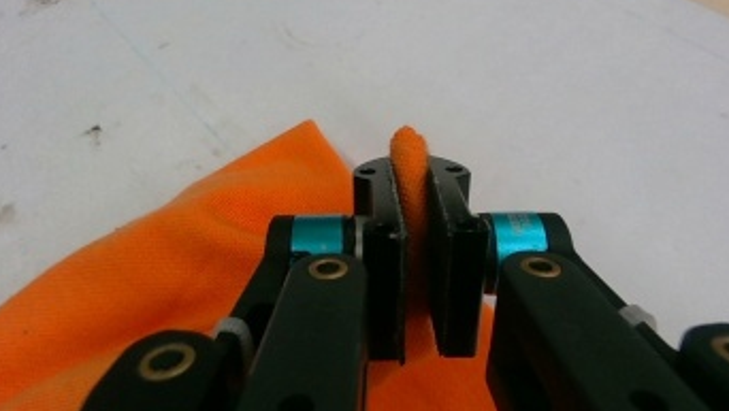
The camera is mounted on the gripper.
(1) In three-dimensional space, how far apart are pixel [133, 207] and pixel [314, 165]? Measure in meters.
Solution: 0.077
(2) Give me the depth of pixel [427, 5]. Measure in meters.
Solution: 0.234
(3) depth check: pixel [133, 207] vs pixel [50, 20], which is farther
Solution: pixel [50, 20]
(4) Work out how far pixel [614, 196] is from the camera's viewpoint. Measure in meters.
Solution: 0.170
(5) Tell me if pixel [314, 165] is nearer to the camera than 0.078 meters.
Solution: no
